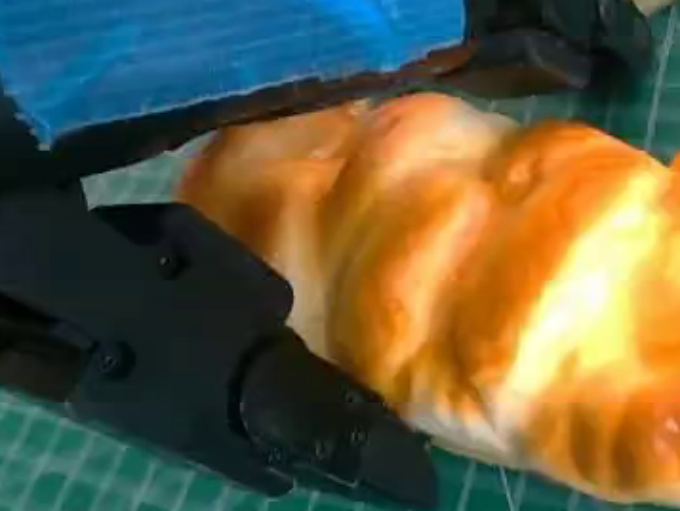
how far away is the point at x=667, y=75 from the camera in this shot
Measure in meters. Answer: 0.163 metres
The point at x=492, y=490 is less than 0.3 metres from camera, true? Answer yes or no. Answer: Yes
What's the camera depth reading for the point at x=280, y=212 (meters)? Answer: 0.125 metres
